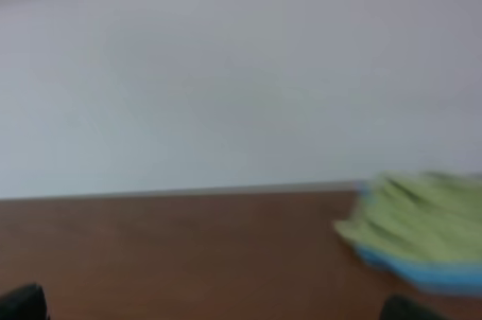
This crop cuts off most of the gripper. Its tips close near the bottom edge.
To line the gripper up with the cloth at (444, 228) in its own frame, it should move 271 millimetres right and 137 millimetres down.
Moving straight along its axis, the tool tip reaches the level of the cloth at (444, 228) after 275 millimetres.
